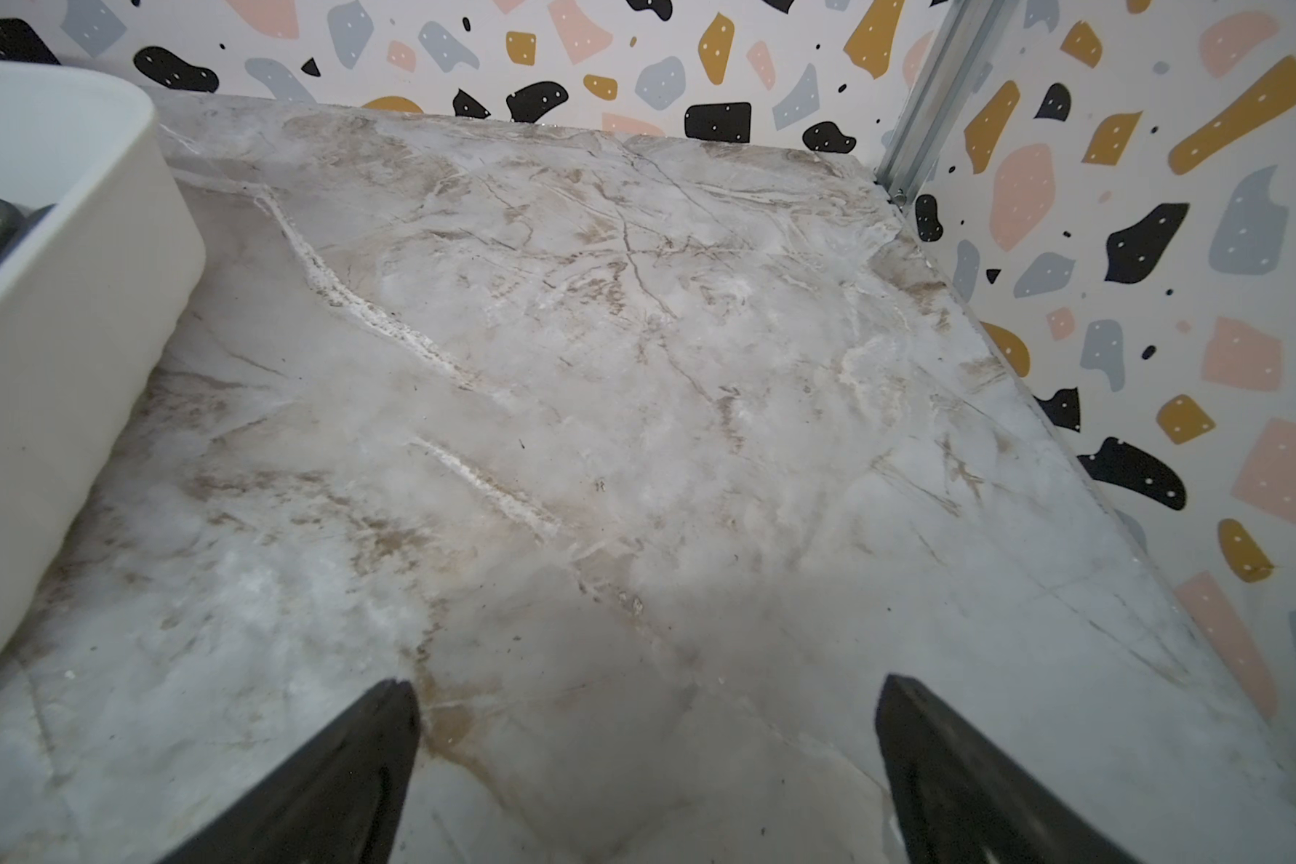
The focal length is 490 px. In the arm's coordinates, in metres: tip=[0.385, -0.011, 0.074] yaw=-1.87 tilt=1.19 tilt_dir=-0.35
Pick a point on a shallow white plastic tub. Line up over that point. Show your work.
Shallow white plastic tub: at (71, 316)
Going straight down, the gripper lands at: (627, 763)
Gap right in the image: about -0.183 m
Gap up in the image: about 0.099 m
Image right, in the arm's axes = (cos(yaw), sin(yaw)) = (cos(-1.87), sin(-1.87)) = (-0.295, -0.956)
Image up, in the arm's axes = (-sin(yaw), cos(yaw)) = (0.956, -0.295)
Move = gap right * image right + gap up * image up = -0.183 * (-0.295, -0.956) + 0.099 * (0.956, -0.295) = (0.149, 0.146) m
Goal = tip + move = (0.385, -0.011) + (0.149, 0.146) = (0.534, 0.135) m
Distance to move = sqrt(0.149^2 + 0.146^2) = 0.209 m
Already lined up (within 0.02 m)? 0.209 >= 0.02, so no
